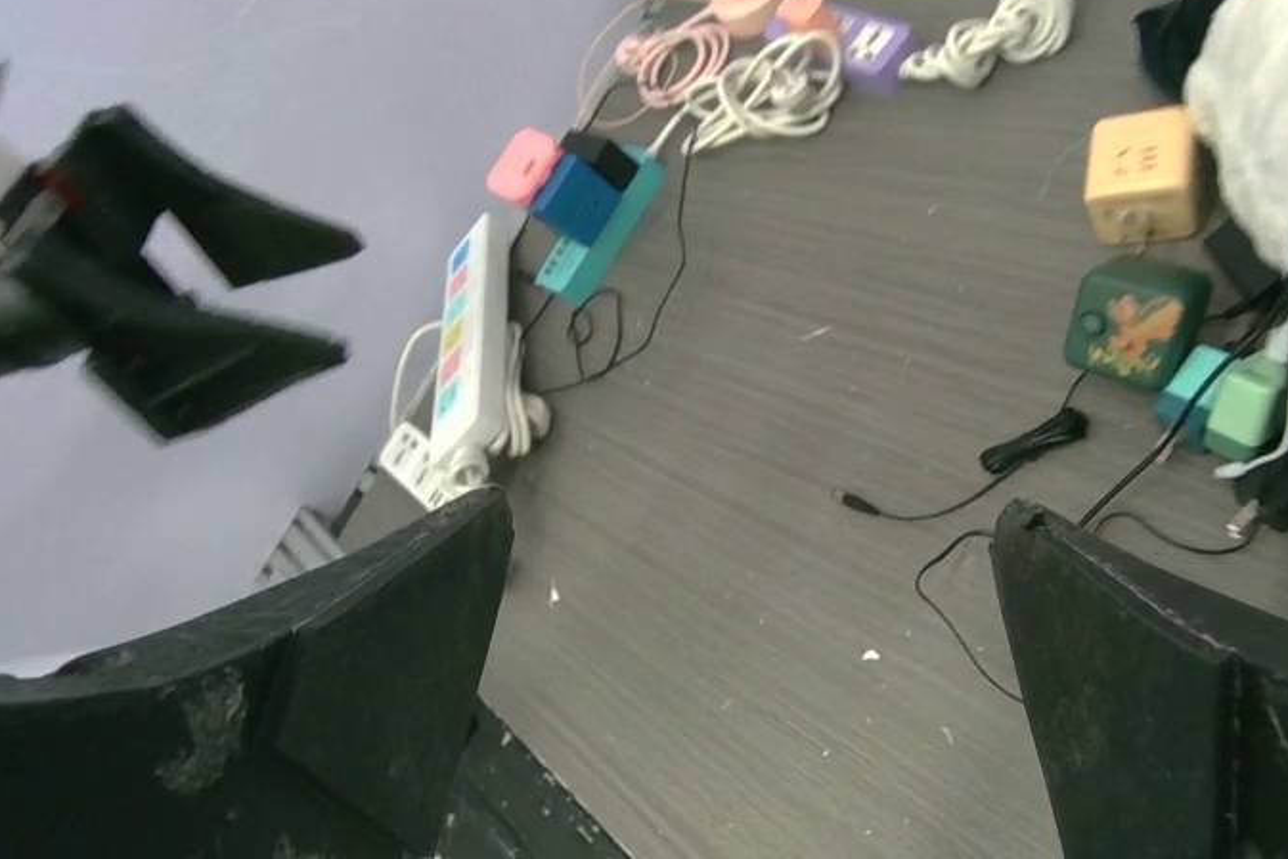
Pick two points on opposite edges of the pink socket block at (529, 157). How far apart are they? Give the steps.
Real span ~ 6.8 cm
Endpoints: (504, 197), (546, 133)
Apparent span = sqrt((546 - 504)**2 + (197 - 133)**2) = 77 px
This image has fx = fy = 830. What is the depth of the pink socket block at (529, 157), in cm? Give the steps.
Depth = focal length * real span / apparent span = 830 * 6.8 / 77 = 73.3 cm
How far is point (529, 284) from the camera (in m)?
0.849
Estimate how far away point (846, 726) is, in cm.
49.3
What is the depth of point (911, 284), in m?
0.594
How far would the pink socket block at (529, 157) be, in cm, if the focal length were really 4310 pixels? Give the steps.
Depth = focal length * real span / apparent span = 4310 * 6.8 / 77 = 380.6 cm
